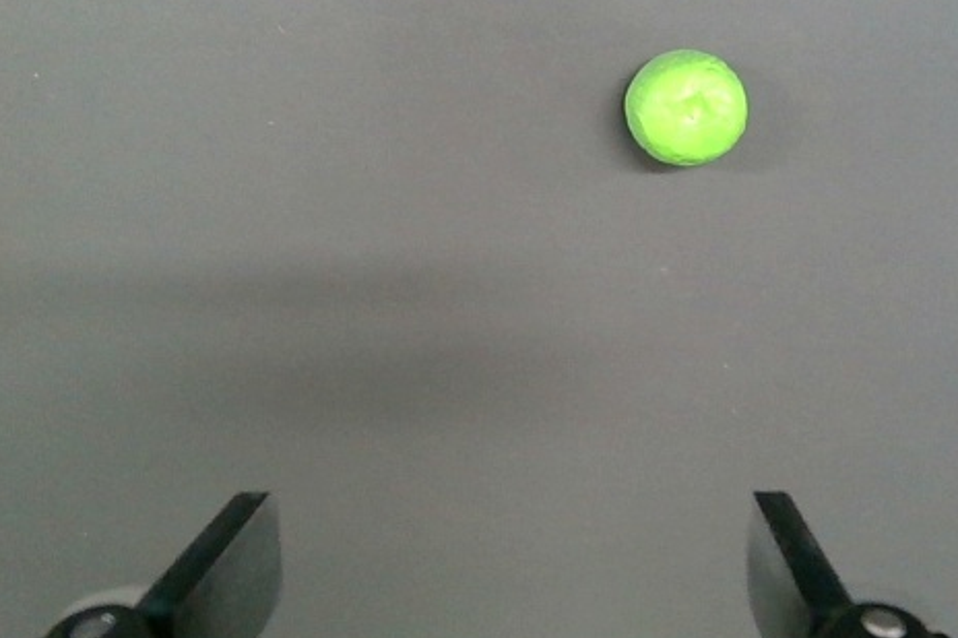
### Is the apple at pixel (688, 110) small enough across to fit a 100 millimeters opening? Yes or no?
Yes.

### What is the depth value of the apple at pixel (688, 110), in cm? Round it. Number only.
47

